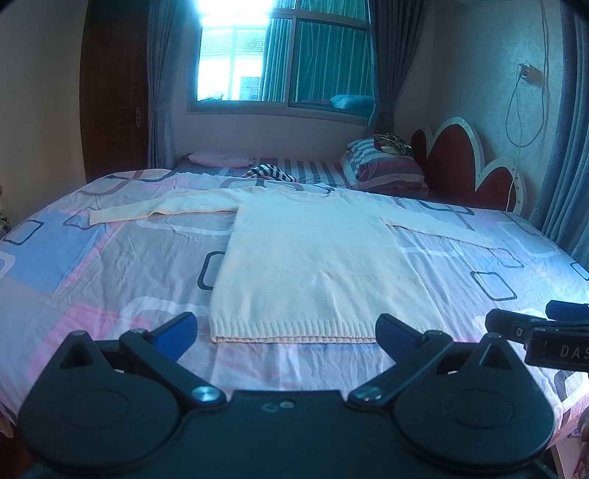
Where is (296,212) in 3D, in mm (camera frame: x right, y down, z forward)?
(18, -96, 673)

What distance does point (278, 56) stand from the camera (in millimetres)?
1924

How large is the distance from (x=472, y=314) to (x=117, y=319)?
574 millimetres

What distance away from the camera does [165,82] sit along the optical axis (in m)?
1.768

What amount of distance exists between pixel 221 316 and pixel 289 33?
239.5 centimetres

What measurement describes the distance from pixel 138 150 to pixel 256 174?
1.522 meters

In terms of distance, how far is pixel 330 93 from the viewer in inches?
82.36

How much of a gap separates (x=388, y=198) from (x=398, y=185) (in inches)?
34.63

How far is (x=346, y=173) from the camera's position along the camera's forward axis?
190.6cm

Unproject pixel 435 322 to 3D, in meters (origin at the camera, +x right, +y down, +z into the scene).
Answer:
(0.231, 0.112, 0.378)

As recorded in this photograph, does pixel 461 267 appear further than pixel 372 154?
No

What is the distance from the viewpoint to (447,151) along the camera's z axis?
1575mm

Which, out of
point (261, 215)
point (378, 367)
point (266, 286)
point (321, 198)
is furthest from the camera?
point (321, 198)

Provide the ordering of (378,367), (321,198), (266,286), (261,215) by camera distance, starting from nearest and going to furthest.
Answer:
(378,367)
(266,286)
(261,215)
(321,198)

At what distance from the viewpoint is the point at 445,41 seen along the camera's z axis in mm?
1461

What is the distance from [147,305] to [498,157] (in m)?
1.725

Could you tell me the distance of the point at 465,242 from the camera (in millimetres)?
642

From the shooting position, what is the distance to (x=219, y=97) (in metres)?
2.145

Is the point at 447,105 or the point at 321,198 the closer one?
the point at 321,198

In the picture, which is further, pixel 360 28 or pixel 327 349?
pixel 360 28

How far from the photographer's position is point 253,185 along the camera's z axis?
82.2 centimetres

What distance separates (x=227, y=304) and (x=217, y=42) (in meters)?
2.467

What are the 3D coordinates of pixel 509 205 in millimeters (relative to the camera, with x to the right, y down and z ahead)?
(1089, -227, 1012)
